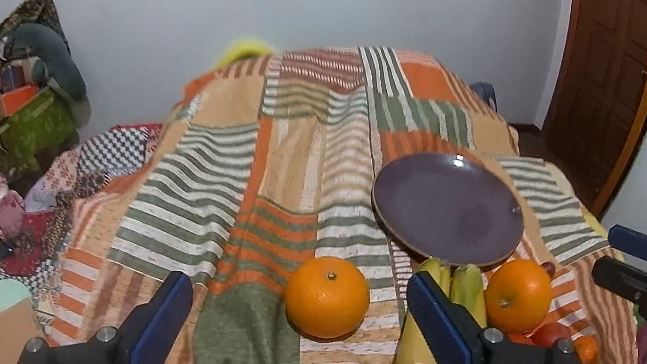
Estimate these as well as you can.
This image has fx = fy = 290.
- open gripper how much for the lone orange @ column 327, row 297 in m? Use a full sentence.
- A grasp on the lone orange @ column 327, row 297 requires a jaw opening of about 0.064 m.
- How far into the scene is the lone orange @ column 327, row 297, counting from the camera in m? Use a full sentence.
- The z-distance from the camera to the lone orange @ column 327, row 297 is 0.196 m.
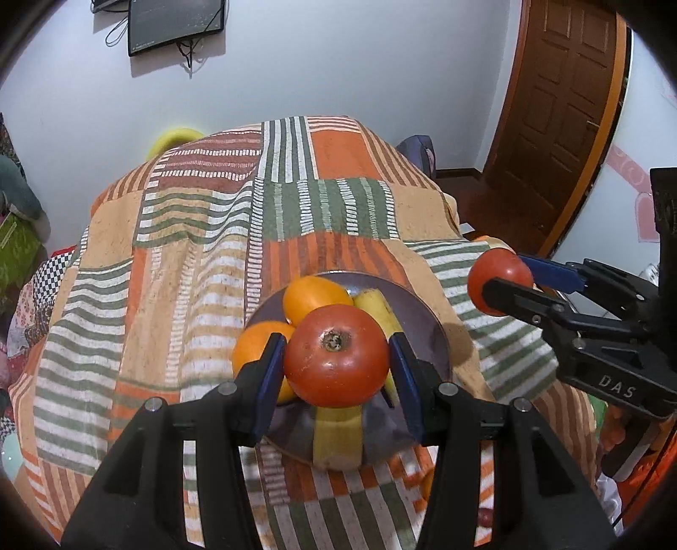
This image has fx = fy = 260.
- open gripper how much for the red tomato @ column 336, row 354 in m? Use a full sentence.
- A grasp on the red tomato @ column 336, row 354 requires a jaw opening of about 0.044 m.
- How far into the scene is the red tomato @ column 336, row 354, counting from the camera in m? Use a full sentence.
- The z-distance from the camera to the red tomato @ column 336, row 354 is 0.097 m.
